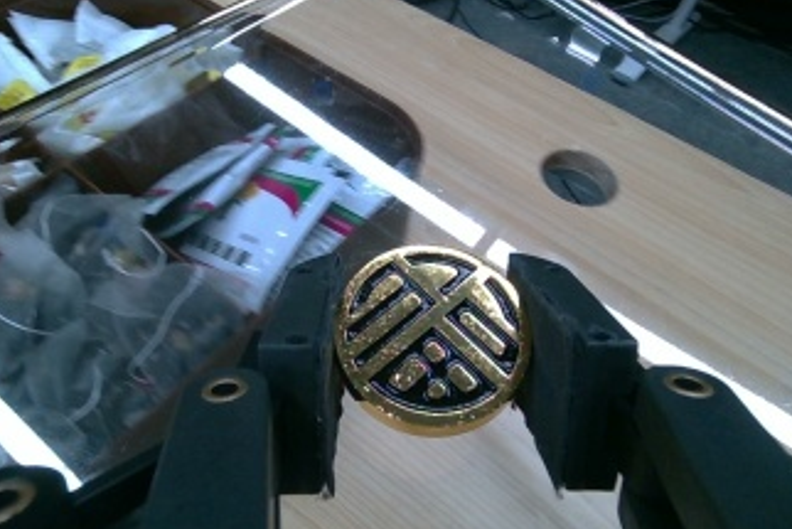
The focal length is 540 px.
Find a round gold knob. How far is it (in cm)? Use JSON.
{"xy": [429, 333], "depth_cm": 8.4}
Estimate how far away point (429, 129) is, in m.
0.355
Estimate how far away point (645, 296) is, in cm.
28.9
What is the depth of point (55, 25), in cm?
31.1
